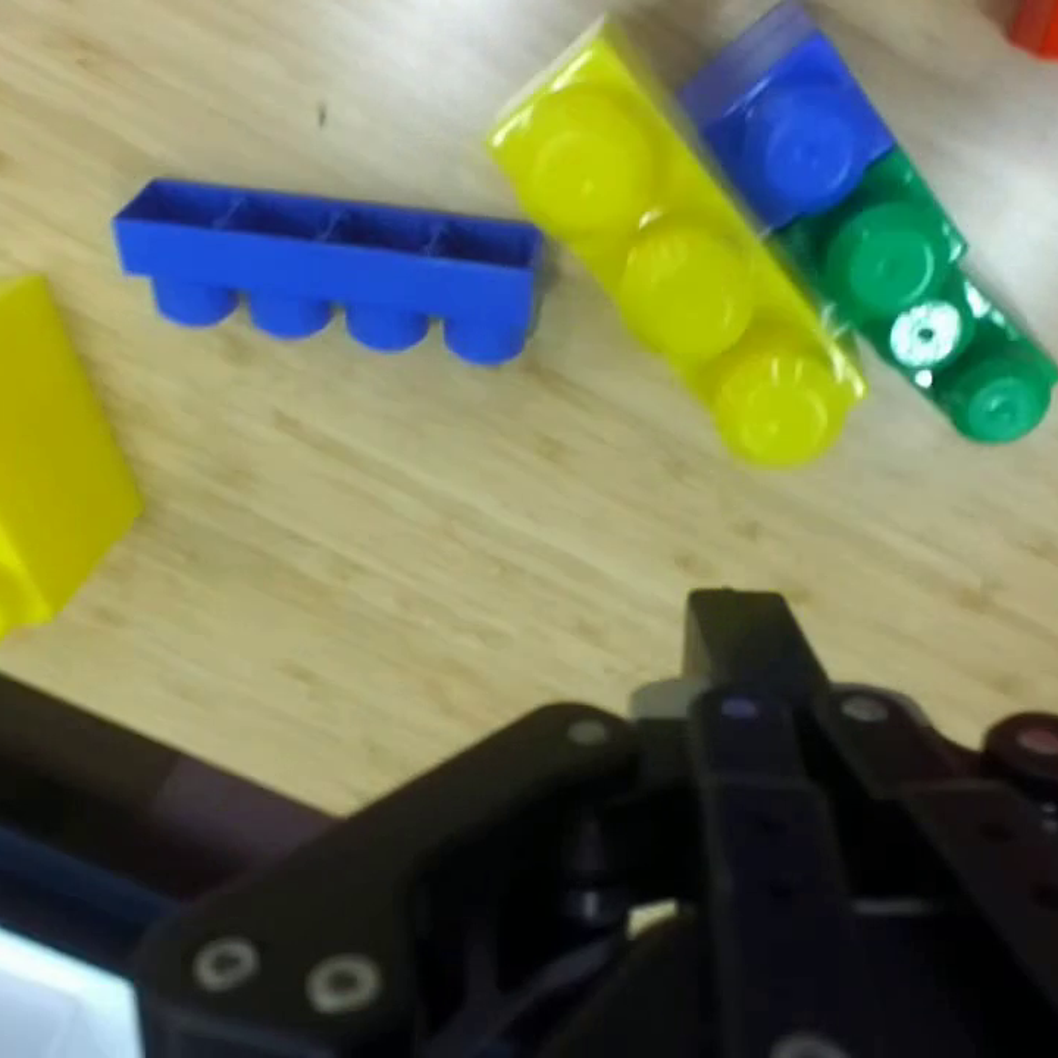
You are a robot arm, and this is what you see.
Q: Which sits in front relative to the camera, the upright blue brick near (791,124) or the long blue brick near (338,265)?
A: upright blue brick
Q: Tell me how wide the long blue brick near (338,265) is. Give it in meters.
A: 0.043
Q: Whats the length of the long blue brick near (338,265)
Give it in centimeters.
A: 13.1
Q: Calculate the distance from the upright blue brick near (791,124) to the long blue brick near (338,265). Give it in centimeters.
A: 16.3
